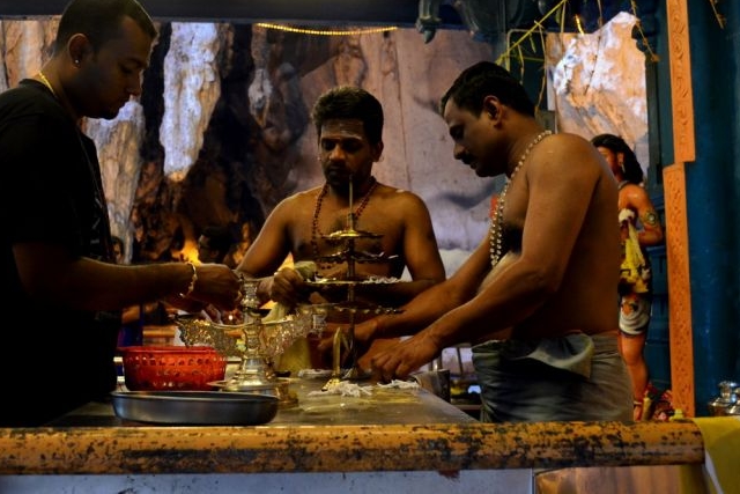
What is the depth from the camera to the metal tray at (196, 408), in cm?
160.4
